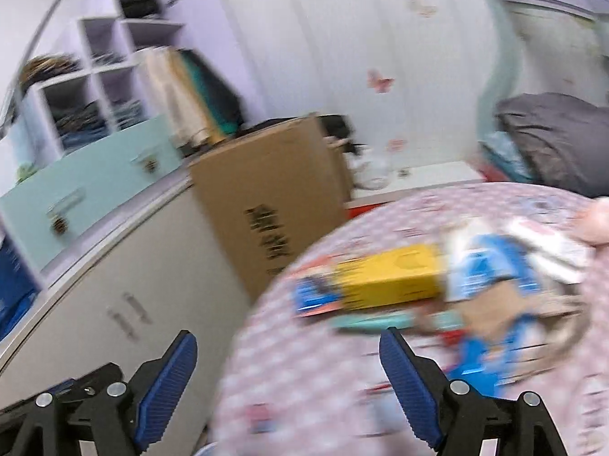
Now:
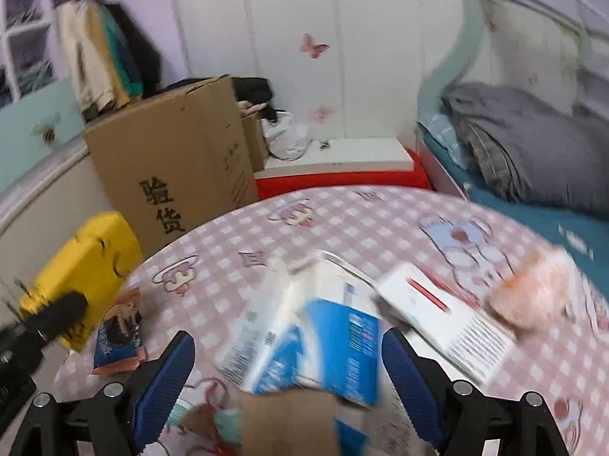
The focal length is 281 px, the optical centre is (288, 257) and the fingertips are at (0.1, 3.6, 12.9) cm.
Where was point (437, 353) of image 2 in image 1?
[552, 259]
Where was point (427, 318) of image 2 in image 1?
[541, 240]
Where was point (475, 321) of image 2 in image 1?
[567, 239]
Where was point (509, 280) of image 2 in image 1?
[579, 215]
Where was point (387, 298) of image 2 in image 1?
[514, 234]
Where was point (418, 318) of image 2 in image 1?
[536, 241]
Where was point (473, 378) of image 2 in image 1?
[576, 267]
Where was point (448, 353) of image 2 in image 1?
[559, 256]
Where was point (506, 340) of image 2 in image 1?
[588, 249]
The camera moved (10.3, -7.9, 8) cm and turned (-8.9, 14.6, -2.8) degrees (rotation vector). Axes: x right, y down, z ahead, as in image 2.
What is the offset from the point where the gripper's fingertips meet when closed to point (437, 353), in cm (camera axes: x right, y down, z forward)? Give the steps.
Match in image 1: (552, 259)
Lens distortion: large, but it has little effect on this depth
Corrected for the turn = (552, 259) rotated by (8.9, -14.6, 2.8) degrees = (443, 228)
Disparity in y = 228 − 353 = -125 px
Pixels from centre = 228 − 257 = -29 px
Depth = (focal length × move down − pixels from centre × move ahead) / disparity = (281 × (-7.9) − (-29) × 8) / (-125) = (-2219.9 − (-232)) / (-125) = -1987.9 / (-125) = 15.9 cm
Right of the camera ≈ 9.9 cm
Down from the camera ≈ 6.4 cm
From the fingertips = (right, down, depth) − fingertips = (9.9, 6.4, 15.9) − (0.1, 3.6, 12.9) = (9.8, 2.8, 3.0) cm
Is that point where the fingertips would close? no
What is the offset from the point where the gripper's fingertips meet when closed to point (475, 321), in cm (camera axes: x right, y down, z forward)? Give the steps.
Match in image 1: (567, 239)
Lens distortion: too large to triangulate
Depth ≈ 15.0 cm
Right of the camera ≈ 12.3 cm
Down from the camera ≈ 4.2 cm
From the fingertips = (right, down, depth) − fingertips = (12.3, 4.2, 15.0) − (0.1, 3.6, 12.9) = (12.2, 0.6, 2.1) cm
Is that point where the fingertips would close? no
